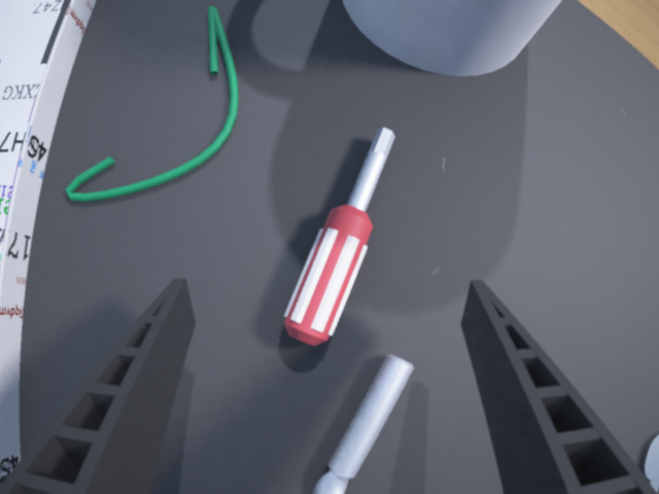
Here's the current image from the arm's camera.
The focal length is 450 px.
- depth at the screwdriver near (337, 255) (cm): 14
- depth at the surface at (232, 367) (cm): 14
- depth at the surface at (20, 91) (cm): 14
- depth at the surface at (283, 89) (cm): 16
